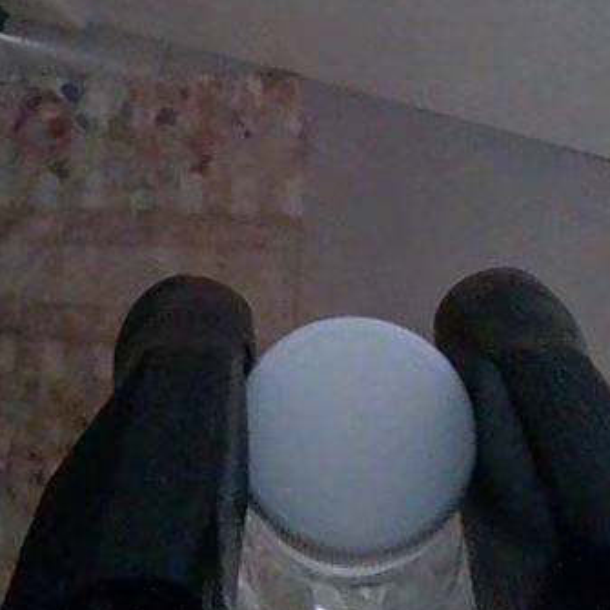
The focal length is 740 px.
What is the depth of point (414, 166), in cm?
66.0
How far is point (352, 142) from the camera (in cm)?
67.5
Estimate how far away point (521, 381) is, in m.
0.073
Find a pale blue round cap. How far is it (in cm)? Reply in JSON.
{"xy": [359, 441], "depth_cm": 7.7}
